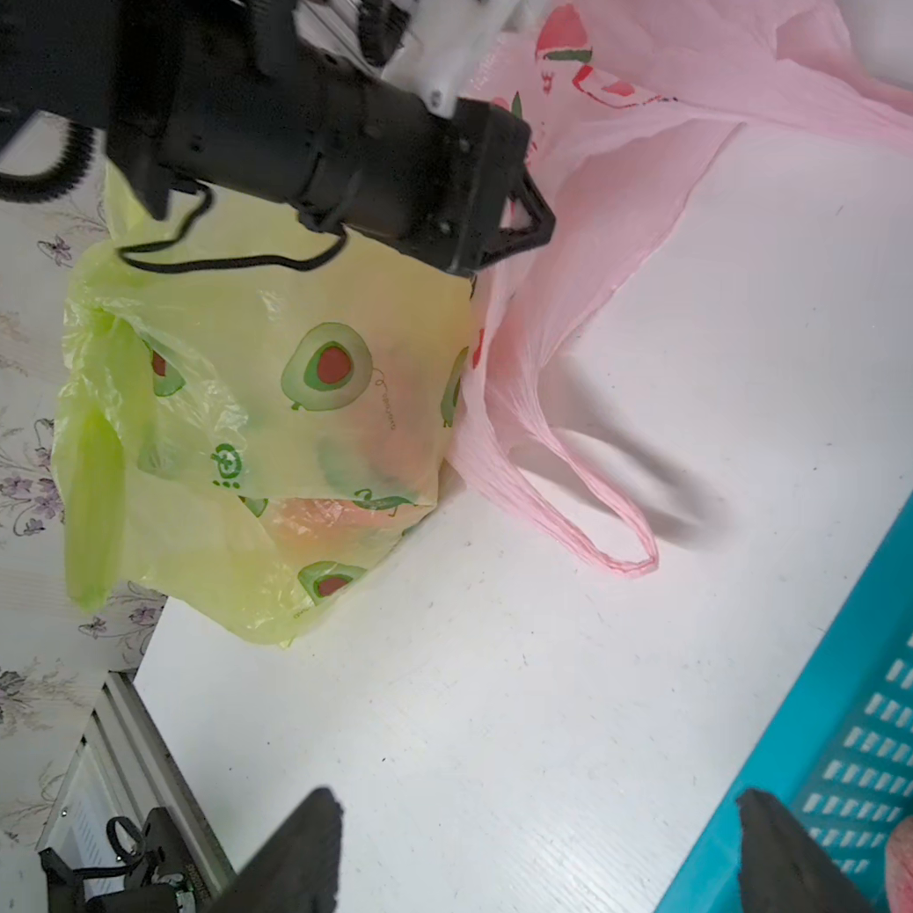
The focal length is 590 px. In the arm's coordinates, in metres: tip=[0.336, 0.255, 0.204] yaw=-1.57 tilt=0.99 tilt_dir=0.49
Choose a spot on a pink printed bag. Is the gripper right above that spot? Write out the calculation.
Pink printed bag: at (620, 119)
Going straight down, the gripper lands at: (725, 788)
Offset right in the image ≈ -0.055 m
Offset up in the image ≈ 0.358 m
Image right, in the arm's axes = (cos(yaw), sin(yaw)) = (cos(-1.57), sin(-1.57)) = (0.001, -1.000)
Image up, in the arm's axes = (-sin(yaw), cos(yaw)) = (1.000, 0.001)
Move = offset right · image right + offset up · image up = -0.055 · (0.001, -1.000) + 0.358 · (1.000, 0.001) = (0.358, 0.055) m
Goal = tip + move = (0.336, 0.255) + (0.358, 0.055) = (0.694, 0.310) m
Distance to move = √(0.358² + 0.055²) = 0.362 m
Lined up (within 0.02 m)? 0.362 ≥ 0.02, so no
